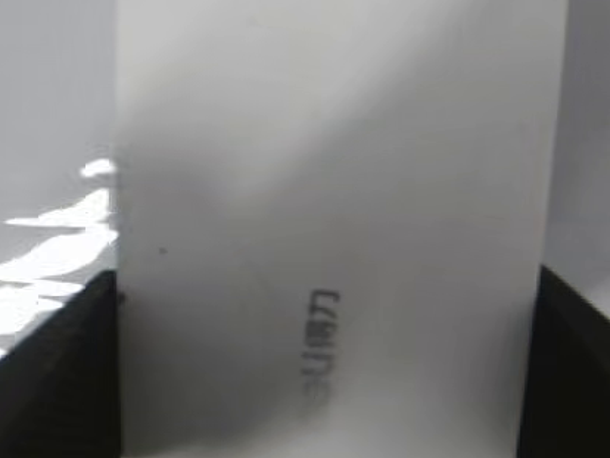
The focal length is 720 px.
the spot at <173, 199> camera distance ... 0.100 m
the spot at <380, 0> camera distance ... 0.092 m
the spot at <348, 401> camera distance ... 0.106 m
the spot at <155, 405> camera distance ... 0.108 m
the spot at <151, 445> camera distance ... 0.110 m
